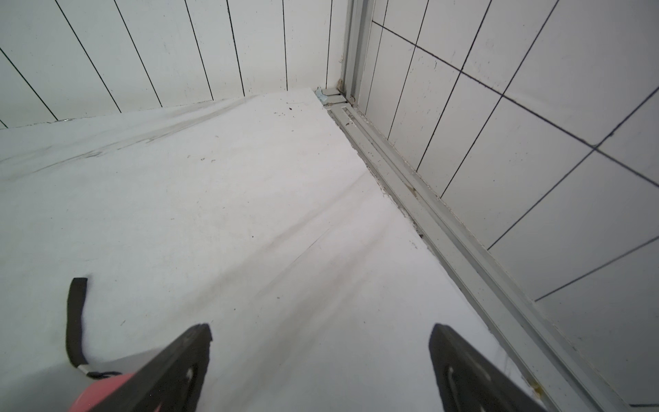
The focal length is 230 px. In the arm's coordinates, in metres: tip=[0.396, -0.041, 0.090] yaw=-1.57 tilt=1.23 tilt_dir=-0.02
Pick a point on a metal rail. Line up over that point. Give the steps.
Metal rail: pixel (428, 199)
Spot straight below the gripper: (315, 377)
Gap right in the picture ≈ 0.130 m
Gap up in the picture ≈ 0.167 m
Picture right, in the arm's axes = (cos(yaw), sin(yaw)) = (cos(-1.57), sin(-1.57)) = (0.001, -1.000)
Picture up, in the arm's axes = (-sin(yaw), cos(yaw)) = (1.000, 0.001)
Move = gap right · picture right + gap up · picture up = 0.130 · (0.001, -1.000) + 0.167 · (1.000, 0.001) = (0.167, -0.130) m
Target = tip + move = (0.396, -0.041) + (0.167, -0.130) = (0.563, -0.171) m
Distance to move = √(0.167² + (-0.130)²) = 0.212 m
Already lined up (within 0.02 m)? 0.212 ≥ 0.02, so no
